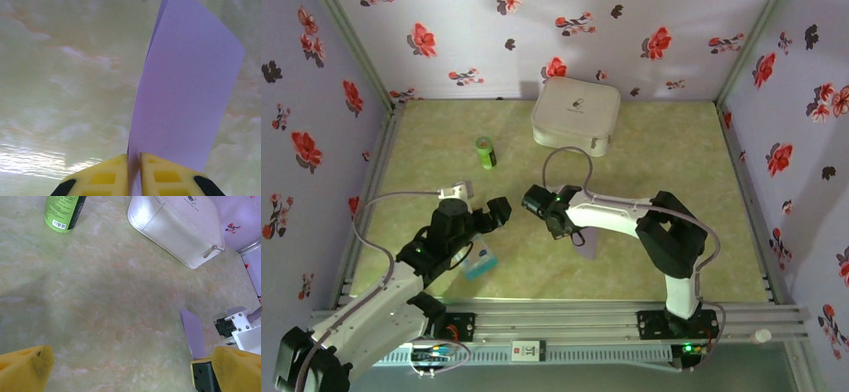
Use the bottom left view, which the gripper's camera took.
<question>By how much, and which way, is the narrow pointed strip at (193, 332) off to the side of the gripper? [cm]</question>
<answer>The TCP must translate sideways to align with the narrow pointed strip at (193, 332), by 13.3cm right.</answer>
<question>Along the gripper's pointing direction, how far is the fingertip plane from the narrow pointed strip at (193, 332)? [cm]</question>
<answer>The forward offset of the narrow pointed strip at (193, 332) from the gripper's fingertips along the gripper's pointing direction is 20.0cm.</answer>
